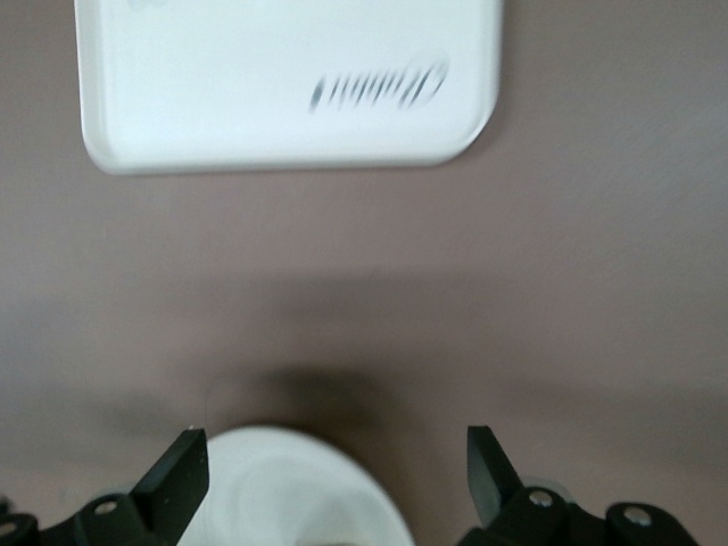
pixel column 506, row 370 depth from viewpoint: 26 cm
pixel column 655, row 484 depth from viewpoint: 24 cm
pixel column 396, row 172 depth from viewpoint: 27 cm
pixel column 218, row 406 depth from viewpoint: 33 cm
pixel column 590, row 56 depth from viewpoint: 23 cm
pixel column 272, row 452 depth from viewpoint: 30 cm
